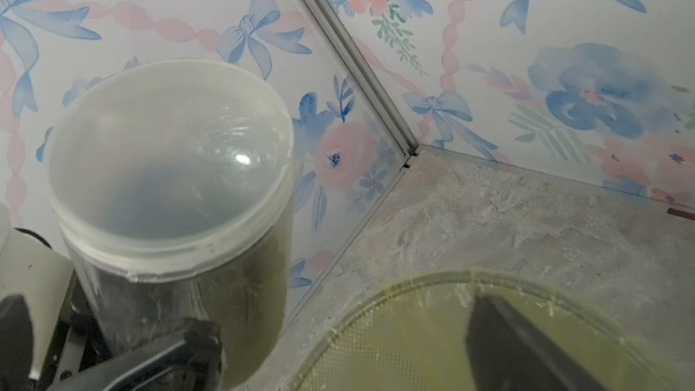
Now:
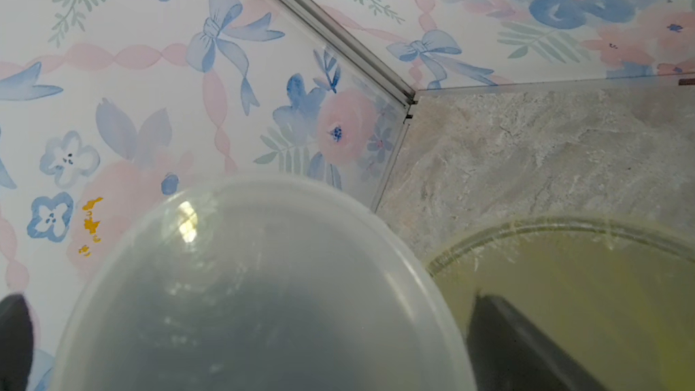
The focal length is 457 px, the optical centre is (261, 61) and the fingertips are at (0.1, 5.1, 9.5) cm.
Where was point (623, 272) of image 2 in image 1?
[559, 333]
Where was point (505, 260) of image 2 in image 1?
[458, 301]
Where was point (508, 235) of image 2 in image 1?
[466, 281]
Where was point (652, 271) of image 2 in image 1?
[583, 343]
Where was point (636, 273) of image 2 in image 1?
[569, 338]
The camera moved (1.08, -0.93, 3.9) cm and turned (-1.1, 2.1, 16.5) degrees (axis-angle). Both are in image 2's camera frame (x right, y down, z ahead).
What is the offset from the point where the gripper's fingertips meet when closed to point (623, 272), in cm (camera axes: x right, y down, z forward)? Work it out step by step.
Same point in image 1: (559, 333)
Lens distortion: small, but non-square pixels can throw off triangulation
Depth by eye ≈ 24.1 cm
Right of the camera ≈ 19.2 cm
Down from the camera ≈ 10.4 cm
Offset = (right, down, depth) − fingertips = (19.2, 10.4, 24.1) − (0.1, 5.1, 9.5) = (19.1, 5.3, 14.6) cm
Between the fingers? no
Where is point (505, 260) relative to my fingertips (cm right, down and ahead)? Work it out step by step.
Same point in image 1: (458, 301)
Lens distortion: small, but non-square pixels can throw off triangulation
Depth by eye ≈ 28.8 cm
Right of the camera ≈ 15.5 cm
Down from the camera ≈ 11.7 cm
Offset = (right, down, depth) − fingertips = (15.5, 11.7, 28.8) − (0.1, 5.1, 9.5) = (15.4, 6.6, 19.3) cm
Between the fingers? no
